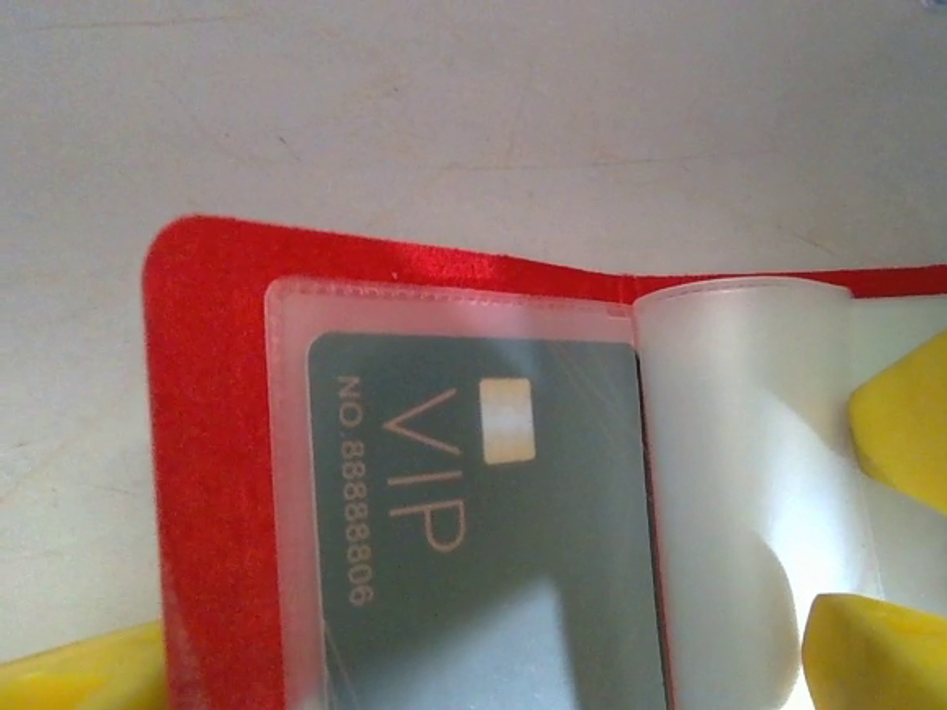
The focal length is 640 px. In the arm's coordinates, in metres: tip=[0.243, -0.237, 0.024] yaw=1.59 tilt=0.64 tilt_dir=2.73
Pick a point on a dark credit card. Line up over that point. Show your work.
Dark credit card: at (474, 555)
Spot straight below the gripper: (534, 629)
Gap right in the picture ≈ -0.012 m
Gap up in the picture ≈ 0.013 m
Picture right, in the arm's axes = (cos(yaw), sin(yaw)) = (cos(1.59), sin(1.59)) = (-0.019, 1.000)
Picture up, in the arm's axes = (-sin(yaw), cos(yaw)) = (-1.000, -0.019)
Move = gap right × picture right + gap up × picture up = -0.012 × (-0.019, 1.000) + 0.013 × (-1.000, -0.019) = (-0.013, -0.012) m
Target = tip + move = (0.243, -0.237) + (-0.013, -0.012) = (0.230, -0.249) m
Distance to move = √((-0.013)² + (-0.012)²) = 0.018 m
Lined up before the move (within 0.02 m)? 0.018 < 0.02, so yes
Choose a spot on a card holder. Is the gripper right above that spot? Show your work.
Card holder: at (209, 490)
Spot straight below the gripper: (534, 629)
Gap right in the picture ≈ -0.041 m
Gap up in the picture ≈ 0.022 m
Picture right, in the arm's axes = (cos(yaw), sin(yaw)) = (cos(1.59), sin(1.59)) = (-0.019, 1.000)
Picture up, in the arm's axes = (-sin(yaw), cos(yaw)) = (-1.000, -0.019)
Move = gap right × picture right + gap up × picture up = -0.041 × (-0.019, 1.000) + 0.022 × (-1.000, -0.019) = (-0.021, -0.041) m
Target = tip + move = (0.243, -0.237) + (-0.021, -0.041) = (0.222, -0.278) m
Distance to move = √((-0.021)² + (-0.041)²) = 0.046 m
Lined up (within 0.02 m)? 0.046 ≥ 0.02, so no
